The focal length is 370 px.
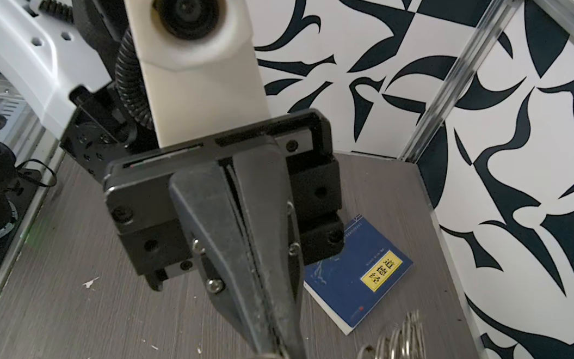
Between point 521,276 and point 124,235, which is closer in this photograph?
point 124,235

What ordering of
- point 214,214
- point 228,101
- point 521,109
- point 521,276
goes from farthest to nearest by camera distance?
point 521,109 > point 521,276 > point 228,101 > point 214,214

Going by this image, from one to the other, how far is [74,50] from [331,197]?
205mm

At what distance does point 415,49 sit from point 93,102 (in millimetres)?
644

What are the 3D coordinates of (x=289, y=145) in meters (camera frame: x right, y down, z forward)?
(0.001, -0.014, 0.169)

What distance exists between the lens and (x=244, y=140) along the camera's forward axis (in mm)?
157

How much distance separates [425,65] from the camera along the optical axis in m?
0.753

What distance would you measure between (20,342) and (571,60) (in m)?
0.829

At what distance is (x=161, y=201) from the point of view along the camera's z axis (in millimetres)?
147

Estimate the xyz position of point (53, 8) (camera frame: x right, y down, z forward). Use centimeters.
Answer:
(-16.0, -11.0, 26.0)

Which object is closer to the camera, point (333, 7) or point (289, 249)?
point (289, 249)

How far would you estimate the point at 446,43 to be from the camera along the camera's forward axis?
0.718 metres

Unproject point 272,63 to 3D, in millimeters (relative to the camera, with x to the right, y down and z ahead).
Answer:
(-29, -216, 738)

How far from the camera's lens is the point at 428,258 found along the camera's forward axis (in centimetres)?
68.5

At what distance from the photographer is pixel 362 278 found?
604 mm

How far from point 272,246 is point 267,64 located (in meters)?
0.664

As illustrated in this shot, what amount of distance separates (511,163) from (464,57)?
0.236 m

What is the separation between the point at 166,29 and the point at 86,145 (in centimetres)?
18.8

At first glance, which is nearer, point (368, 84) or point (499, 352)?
point (499, 352)

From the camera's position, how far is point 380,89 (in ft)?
2.591

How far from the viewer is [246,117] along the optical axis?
16.5cm

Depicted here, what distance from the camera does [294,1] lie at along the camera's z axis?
655 mm

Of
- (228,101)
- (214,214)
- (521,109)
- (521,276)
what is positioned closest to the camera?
(214,214)
